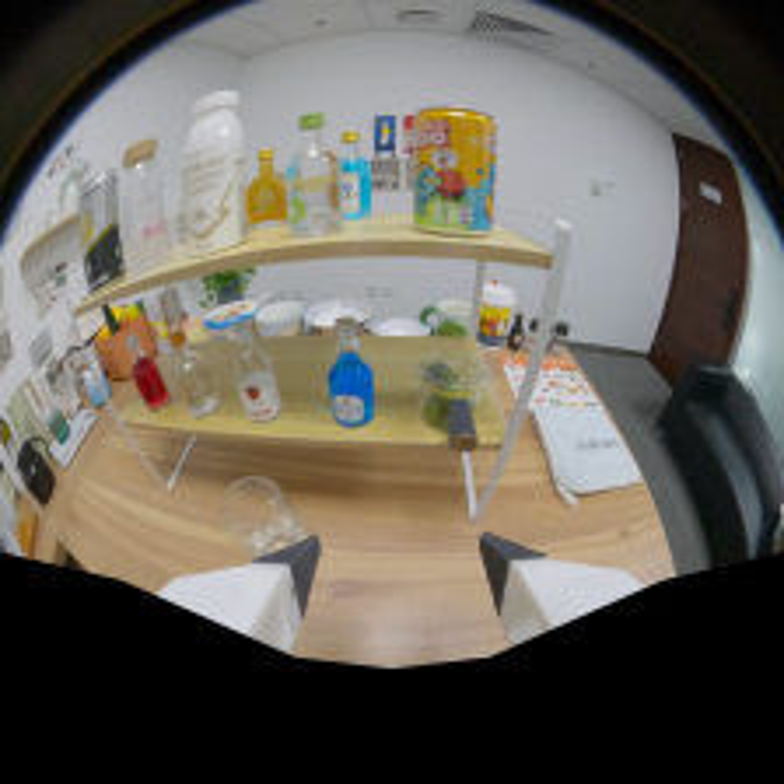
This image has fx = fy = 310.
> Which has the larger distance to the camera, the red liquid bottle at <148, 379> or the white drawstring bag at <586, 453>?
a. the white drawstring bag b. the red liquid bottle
a
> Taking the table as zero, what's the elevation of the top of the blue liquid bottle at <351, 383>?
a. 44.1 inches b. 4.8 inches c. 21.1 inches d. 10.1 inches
d
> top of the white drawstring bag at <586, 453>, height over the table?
0.8 inches.
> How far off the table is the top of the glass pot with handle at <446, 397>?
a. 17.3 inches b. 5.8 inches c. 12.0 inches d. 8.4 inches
d
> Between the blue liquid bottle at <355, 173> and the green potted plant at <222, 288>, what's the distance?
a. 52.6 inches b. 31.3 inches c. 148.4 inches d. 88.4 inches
a
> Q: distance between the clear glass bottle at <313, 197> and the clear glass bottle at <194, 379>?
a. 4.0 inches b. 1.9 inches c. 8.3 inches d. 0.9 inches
c
